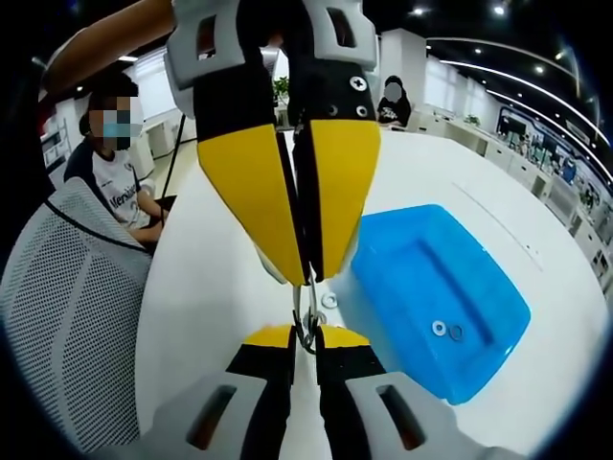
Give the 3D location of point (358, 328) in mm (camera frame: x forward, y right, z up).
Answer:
(150, 41, -76)

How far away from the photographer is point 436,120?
7.404 ft

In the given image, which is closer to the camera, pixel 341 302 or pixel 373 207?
pixel 341 302

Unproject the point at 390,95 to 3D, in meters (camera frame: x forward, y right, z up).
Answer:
(1.694, 0.889, 1.516)

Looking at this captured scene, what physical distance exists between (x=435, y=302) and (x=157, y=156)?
174.44 inches

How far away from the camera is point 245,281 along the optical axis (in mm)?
185

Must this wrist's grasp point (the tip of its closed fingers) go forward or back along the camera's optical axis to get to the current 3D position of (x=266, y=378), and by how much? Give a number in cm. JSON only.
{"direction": "back", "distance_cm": 6.7}

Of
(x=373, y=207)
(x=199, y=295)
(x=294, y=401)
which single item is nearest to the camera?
(x=294, y=401)

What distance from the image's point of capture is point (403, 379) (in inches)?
2.06

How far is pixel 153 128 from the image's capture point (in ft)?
8.357

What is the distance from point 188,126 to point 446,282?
466.3 centimetres

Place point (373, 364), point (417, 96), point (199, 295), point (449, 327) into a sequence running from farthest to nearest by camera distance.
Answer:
point (417, 96), point (199, 295), point (449, 327), point (373, 364)

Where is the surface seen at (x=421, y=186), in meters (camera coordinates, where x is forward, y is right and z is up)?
(0.341, 0.219, 0.093)

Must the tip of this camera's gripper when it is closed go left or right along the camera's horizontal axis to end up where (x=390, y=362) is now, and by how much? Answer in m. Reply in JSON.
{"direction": "right", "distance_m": 0.059}

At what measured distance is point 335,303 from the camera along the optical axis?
6.60 inches

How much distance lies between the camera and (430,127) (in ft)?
8.001

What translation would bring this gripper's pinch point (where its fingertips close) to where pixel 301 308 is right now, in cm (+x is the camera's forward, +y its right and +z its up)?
(3.9, -1.0, -0.1)

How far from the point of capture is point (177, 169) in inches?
93.82

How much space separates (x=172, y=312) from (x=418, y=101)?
475.5 centimetres

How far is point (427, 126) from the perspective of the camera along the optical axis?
2524 millimetres

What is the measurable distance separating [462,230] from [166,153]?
4.358 metres

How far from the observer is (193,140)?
3480mm

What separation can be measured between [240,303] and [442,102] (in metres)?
5.456

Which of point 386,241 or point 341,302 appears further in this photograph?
point 386,241

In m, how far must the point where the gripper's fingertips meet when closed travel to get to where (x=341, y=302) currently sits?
0.050

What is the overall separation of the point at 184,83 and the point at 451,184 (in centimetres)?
48.5

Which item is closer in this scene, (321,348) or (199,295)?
(321,348)
